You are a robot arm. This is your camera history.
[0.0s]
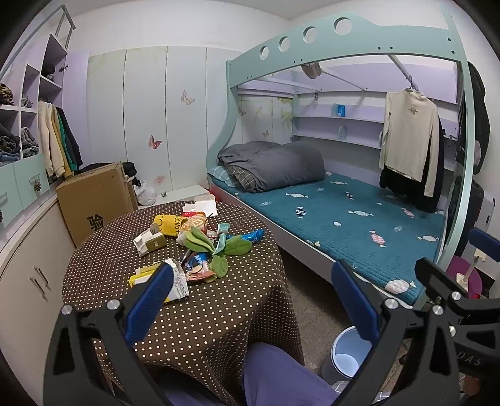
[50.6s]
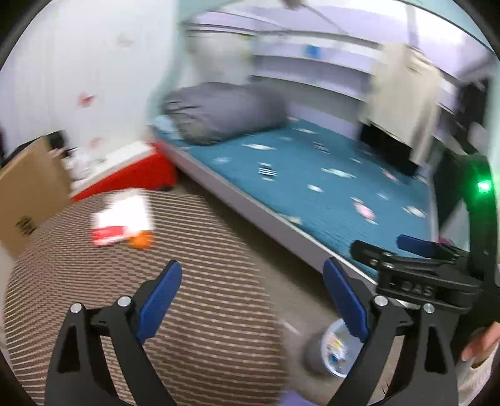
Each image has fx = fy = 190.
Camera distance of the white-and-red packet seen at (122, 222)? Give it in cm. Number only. 25.9
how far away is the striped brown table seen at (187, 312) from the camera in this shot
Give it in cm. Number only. 18.8
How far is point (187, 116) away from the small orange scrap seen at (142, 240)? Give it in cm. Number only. 101.7
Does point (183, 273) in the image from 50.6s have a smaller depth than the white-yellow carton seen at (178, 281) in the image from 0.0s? yes
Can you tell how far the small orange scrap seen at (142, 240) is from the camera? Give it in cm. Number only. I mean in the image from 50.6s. 25.0
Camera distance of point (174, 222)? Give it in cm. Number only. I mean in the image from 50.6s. 28.8
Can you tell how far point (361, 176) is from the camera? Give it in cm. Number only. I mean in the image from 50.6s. 96.8
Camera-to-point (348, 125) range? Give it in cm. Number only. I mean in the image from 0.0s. 163.2
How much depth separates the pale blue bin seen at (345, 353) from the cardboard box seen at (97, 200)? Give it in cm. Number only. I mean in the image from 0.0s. 17.1
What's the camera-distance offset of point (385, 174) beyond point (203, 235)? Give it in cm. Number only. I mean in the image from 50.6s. 74.9
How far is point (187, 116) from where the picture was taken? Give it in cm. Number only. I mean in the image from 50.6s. 103.0
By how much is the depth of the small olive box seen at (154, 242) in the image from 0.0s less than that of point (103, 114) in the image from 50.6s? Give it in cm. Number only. 55.8
